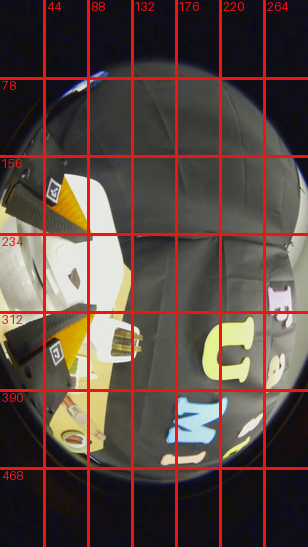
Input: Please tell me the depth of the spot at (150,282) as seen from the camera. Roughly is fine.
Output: About 82 centimetres.
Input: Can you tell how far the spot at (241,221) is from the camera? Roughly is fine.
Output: About 67 centimetres.
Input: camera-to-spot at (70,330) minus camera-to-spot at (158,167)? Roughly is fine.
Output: About -47 centimetres.
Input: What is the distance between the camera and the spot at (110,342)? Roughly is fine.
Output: About 34 centimetres.
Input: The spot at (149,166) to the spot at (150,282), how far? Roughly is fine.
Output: About 64 centimetres.
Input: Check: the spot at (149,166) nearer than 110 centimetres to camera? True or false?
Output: True.
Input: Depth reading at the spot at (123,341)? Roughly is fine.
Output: About 40 centimetres.
